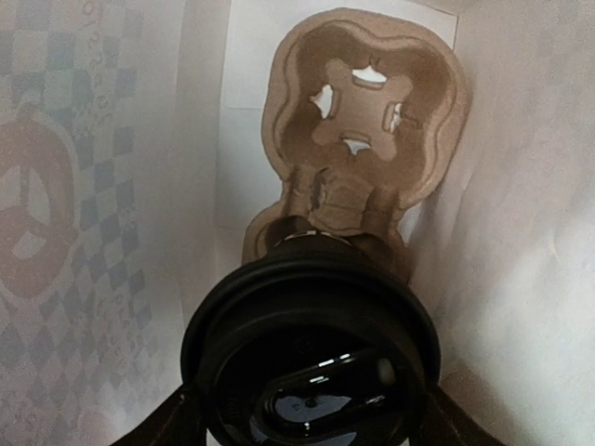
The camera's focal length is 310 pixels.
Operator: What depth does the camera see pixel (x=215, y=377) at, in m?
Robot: 0.078 m
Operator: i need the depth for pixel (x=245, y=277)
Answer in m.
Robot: 0.085 m
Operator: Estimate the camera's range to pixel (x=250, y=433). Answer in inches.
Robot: 3.2 in
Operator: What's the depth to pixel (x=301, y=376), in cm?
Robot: 7.6 cm
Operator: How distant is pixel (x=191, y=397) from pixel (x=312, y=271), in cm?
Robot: 5.2 cm
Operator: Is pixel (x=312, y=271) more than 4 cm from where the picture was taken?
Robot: Yes
